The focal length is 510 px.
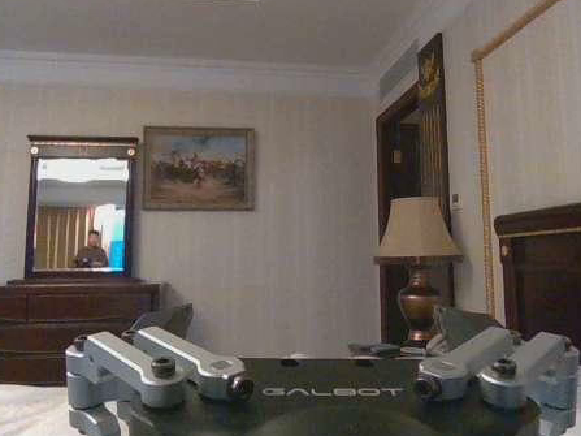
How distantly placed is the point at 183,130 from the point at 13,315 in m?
1.627

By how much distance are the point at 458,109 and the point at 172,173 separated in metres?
2.021

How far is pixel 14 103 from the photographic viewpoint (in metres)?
3.511

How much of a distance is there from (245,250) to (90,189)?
45.55 inches

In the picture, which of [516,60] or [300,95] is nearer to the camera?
[516,60]

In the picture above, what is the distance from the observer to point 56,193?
3476 mm

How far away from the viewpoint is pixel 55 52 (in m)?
3.488

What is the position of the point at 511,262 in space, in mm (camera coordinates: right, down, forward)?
(875, 174, 2015)

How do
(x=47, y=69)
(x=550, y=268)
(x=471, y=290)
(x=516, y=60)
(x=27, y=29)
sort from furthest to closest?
(x=47, y=69)
(x=27, y=29)
(x=471, y=290)
(x=516, y=60)
(x=550, y=268)

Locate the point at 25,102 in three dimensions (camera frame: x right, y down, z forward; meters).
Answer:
(-1.863, -0.814, 3.523)

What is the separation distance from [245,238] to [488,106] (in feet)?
6.464

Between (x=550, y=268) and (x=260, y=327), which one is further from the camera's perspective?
(x=260, y=327)

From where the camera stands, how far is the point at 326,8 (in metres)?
2.956

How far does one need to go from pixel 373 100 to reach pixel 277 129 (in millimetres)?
791

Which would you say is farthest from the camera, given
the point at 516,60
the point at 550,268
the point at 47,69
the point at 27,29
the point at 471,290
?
the point at 47,69

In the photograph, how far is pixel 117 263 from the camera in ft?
11.480

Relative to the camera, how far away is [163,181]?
361.8cm

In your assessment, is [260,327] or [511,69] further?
[260,327]

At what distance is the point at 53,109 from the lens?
3548 millimetres

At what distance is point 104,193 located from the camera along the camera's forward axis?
353.1 cm

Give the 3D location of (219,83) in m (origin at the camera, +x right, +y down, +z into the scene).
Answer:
(-0.531, -0.998, 3.748)

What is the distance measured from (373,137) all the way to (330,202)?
614 millimetres

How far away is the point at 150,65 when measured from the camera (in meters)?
3.652
